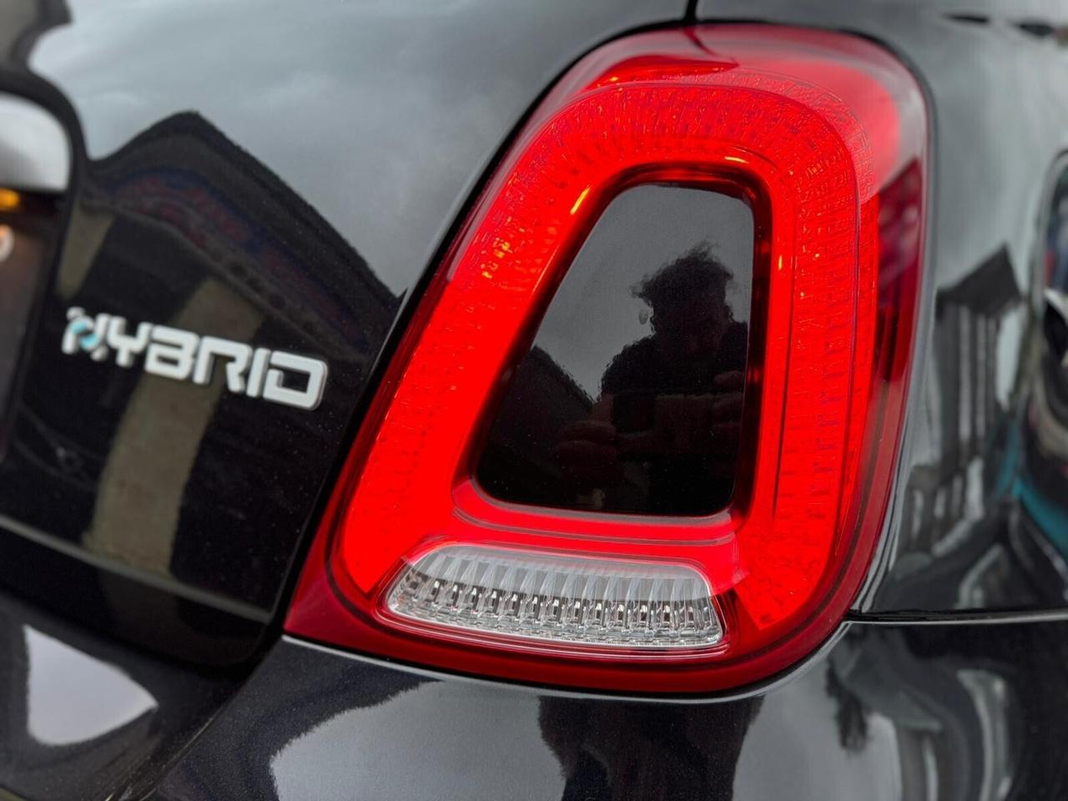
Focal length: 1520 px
Please estimate how far the red tail light lens near 799,384 lies from the dark inner lens panel near 637,365. Answer: about 66 mm
What is the real-world size of the dark inner lens panel near 637,365 at its longest? Answer: about 143 mm
Is the red tail light lens near 799,384's width bigger than 300 mm? Answer: nope
Hey, how wide's the dark inner lens panel near 637,365? Answer: about 89 mm
